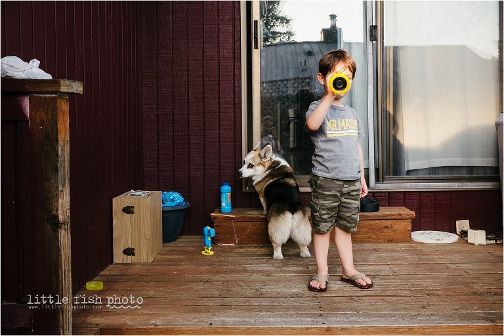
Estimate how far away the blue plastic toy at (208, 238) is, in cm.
366.8
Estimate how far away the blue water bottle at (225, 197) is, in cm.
407.4
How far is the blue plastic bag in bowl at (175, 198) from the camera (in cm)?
402.0
